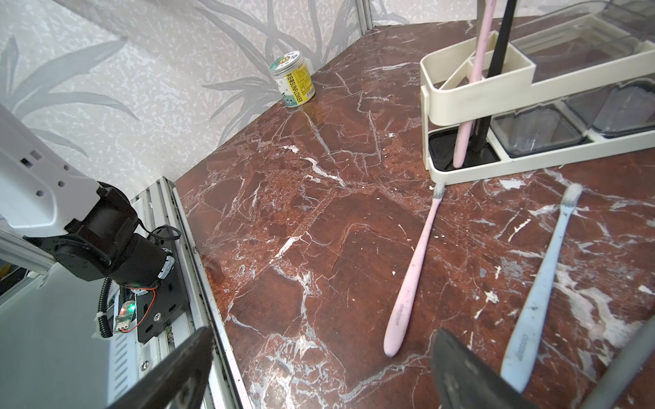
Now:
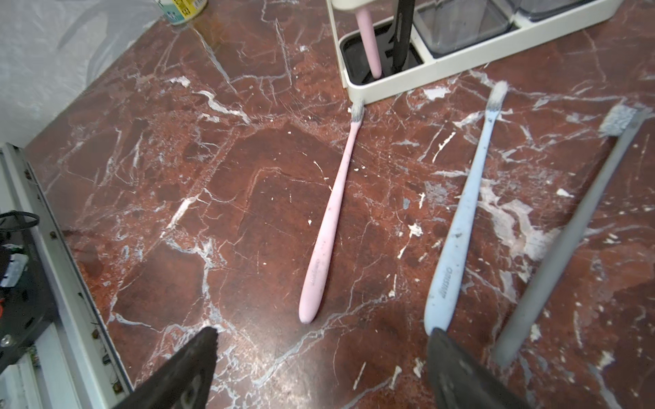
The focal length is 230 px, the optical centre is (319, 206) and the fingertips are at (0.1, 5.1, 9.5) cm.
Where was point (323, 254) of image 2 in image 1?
[407, 301]
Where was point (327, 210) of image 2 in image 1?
[411, 266]
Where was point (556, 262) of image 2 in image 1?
[636, 353]
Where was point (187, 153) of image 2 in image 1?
[294, 203]
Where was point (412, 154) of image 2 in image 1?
[489, 232]
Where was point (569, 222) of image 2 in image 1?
[651, 318]
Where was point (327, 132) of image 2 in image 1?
[410, 203]
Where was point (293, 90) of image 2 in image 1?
[382, 166]
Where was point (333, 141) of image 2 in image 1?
[416, 210]
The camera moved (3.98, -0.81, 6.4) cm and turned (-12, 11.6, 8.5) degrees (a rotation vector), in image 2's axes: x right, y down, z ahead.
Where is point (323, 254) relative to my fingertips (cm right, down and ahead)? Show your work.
Same point in image 1: (407, 301)
Lens distortion: small
Corrected for the turn = (407, 301) rotated by (12, -11.6, -8.5) degrees = (362, 236)
Shift in x = 362 - 323 = 39 px
Pixels from centre = 362 - 319 = 43 px
Depth = (focal length × move right - pixels from centre × move ahead) / shift = (230 × 3.98 - 43 × 6.4) / 39 = (915.4 - 275.2) / 39 = 640.2 / 39 = 16.4 cm
Right of the camera ≈ 0.3 cm
Down from the camera ≈ 3.2 cm
From the fingertips = (right, down, depth) - fingertips = (0.3, 3.2, 16.4) - (0.1, 5.1, 9.5) = (0.2, -1.9, 6.9) cm
If I closed now, would that point be between the fingertips? no
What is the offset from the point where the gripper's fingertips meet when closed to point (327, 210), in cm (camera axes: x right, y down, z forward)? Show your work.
Same point in image 1: (411, 266)
Lens distortion: small
Corrected for the turn = (411, 266) rotated by (12, -11.6, -8.5) degrees = (362, 205)
Shift in x = 362 - 327 = 35 px
Pixels from centre = 362 - 319 = 43 px
Depth = (focal length × move right - pixels from centre × move ahead) / shift = (230 × 3.98 - 43 × 6.4) / 35 = (915.4 - 275.2) / 35 = 640.2 / 35 = 18.3 cm
Right of the camera = (x - centre x) × depth / focal length = (327 - 319) × 18.3 / 230 = 0.6 cm
Down from the camera = (y - centre y) × depth / focal length = (210 - 206) × 18.3 / 230 = 0.3 cm
From the fingertips = (right, down, depth) - fingertips = (0.6, 0.3, 18.3) - (0.1, 5.1, 9.5) = (0.5, -4.8, 8.8) cm
If I closed now, would that point be between the fingertips? no
